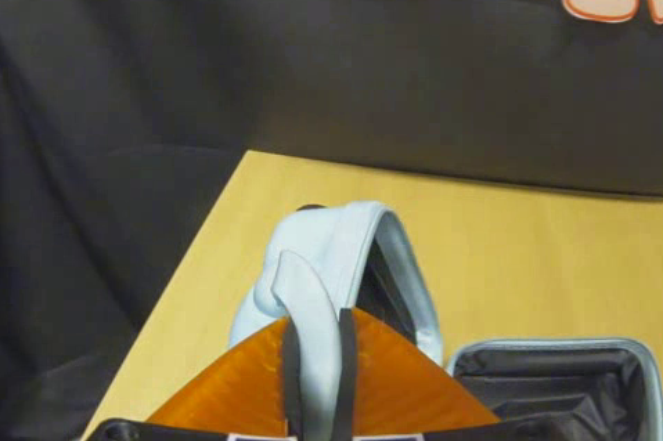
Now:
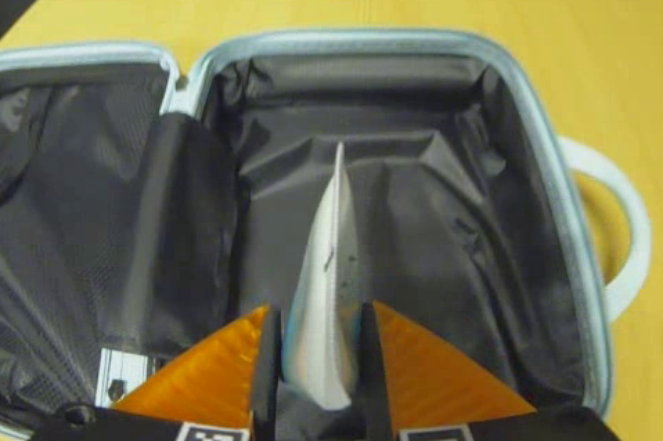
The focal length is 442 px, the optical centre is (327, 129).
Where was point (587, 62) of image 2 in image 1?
out of view
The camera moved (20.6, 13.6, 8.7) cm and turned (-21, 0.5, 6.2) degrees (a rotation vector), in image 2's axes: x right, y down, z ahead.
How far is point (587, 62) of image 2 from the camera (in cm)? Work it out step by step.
Same point in image 1: out of view, so can't triangulate
Estimated depth ≈ 40.7 cm
